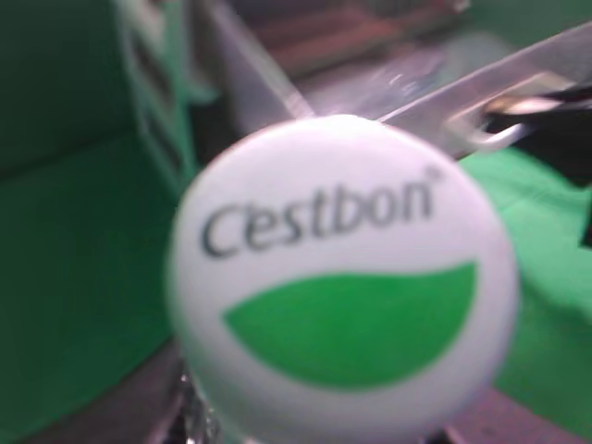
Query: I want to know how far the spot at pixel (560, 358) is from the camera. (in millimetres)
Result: Depth: 457 mm.
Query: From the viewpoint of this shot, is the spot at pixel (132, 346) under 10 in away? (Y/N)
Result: N.
